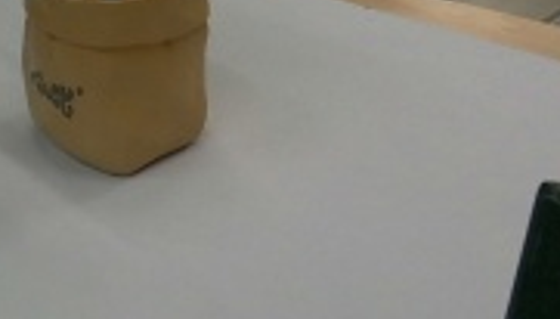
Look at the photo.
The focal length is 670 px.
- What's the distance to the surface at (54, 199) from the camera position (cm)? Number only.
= 26.3
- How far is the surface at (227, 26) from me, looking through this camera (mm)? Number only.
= 421
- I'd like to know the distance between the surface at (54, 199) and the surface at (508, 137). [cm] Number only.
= 20.2
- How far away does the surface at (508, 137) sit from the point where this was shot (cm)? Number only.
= 32.7
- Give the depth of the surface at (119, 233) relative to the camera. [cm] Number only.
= 24.8
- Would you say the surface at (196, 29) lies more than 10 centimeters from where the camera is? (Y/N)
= Y.
